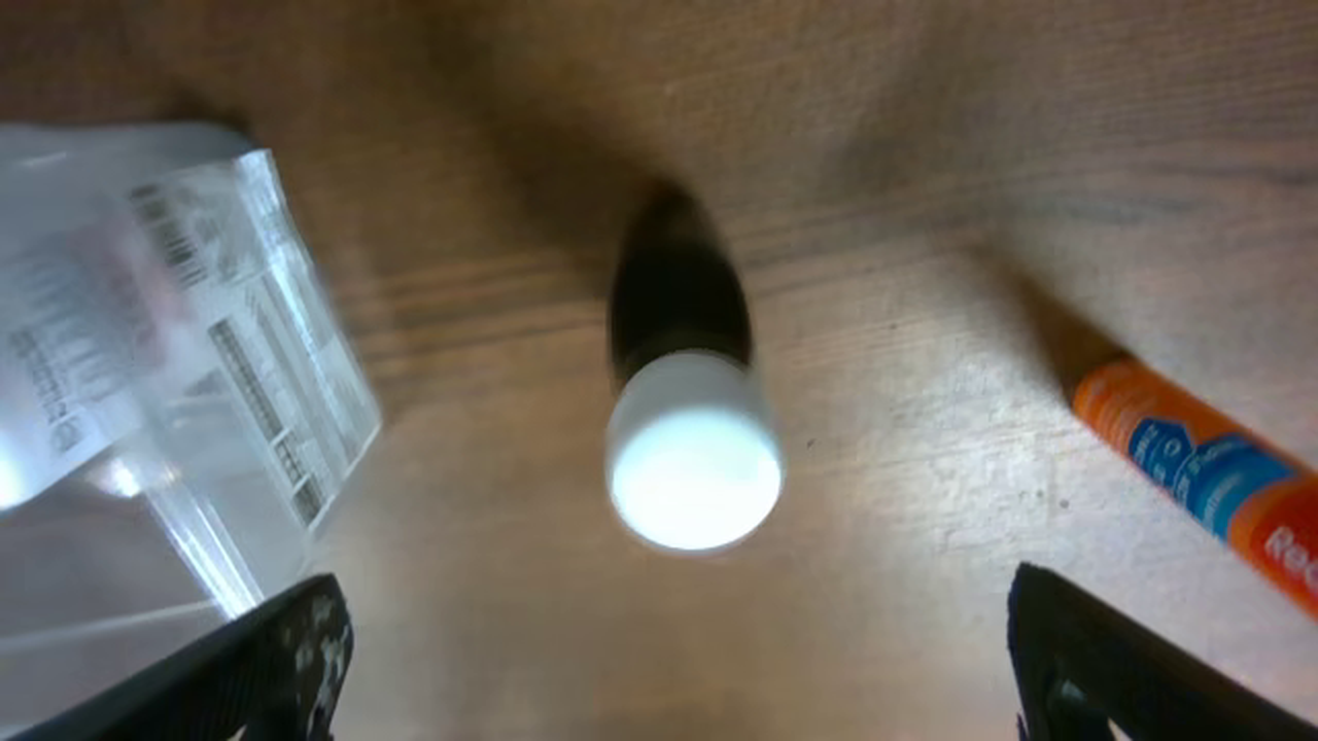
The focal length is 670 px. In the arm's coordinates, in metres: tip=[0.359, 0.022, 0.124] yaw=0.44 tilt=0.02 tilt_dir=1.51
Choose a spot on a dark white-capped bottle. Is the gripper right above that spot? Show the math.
Dark white-capped bottle: pixel (692, 466)
Where the gripper would land: (651, 523)
Error right in the image ≈ 0.006 m
Error up in the image ≈ 0.011 m
Image right, in the arm's axes = (cos(yaw), sin(yaw)) = (cos(0.44), sin(0.44)) = (0.905, 0.426)
Image up, in the arm's axes = (-sin(yaw), cos(yaw)) = (-0.426, 0.905)
Move = error right * image right + error up * image up = 0.006 * (0.905, 0.426) + 0.011 * (-0.426, 0.905) = (0.001, 0.013) m
New position = tip + move = (0.359, 0.022) + (0.001, 0.013) = (0.360, 0.035) m
Length of the move = sqrt(0.001^2 + 0.013^2) = 0.013 m
Lined up (within 0.02 m)? 0.013 < 0.02, so yes
